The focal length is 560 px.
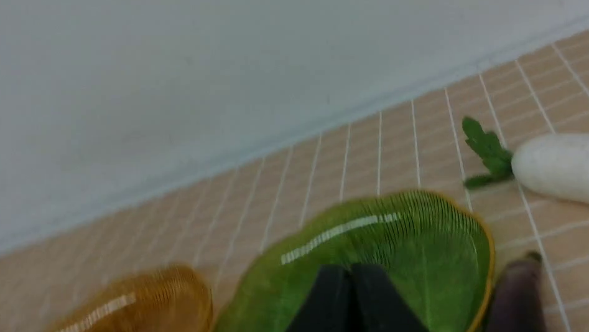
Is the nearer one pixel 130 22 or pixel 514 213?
pixel 514 213

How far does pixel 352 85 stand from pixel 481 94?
177 mm

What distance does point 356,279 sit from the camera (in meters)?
0.105

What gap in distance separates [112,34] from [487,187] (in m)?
0.421

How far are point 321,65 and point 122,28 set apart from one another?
8.54 inches

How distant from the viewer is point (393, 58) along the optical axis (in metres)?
0.633

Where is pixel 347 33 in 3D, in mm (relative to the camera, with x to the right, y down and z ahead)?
(58, -145, 616)

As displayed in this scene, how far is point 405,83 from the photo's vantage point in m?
0.609

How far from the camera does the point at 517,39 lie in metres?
0.557

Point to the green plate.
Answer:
(419, 237)

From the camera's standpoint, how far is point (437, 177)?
0.466 m

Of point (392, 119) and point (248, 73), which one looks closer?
point (392, 119)

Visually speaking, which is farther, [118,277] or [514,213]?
[118,277]

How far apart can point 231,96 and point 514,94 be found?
1.056 ft

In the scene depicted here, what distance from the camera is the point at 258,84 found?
25.92 inches

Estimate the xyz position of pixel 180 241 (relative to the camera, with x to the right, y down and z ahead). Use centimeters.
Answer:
(-10.4, 7.0, 52.9)

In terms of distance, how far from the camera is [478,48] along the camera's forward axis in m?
0.575

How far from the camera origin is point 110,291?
1.634ft
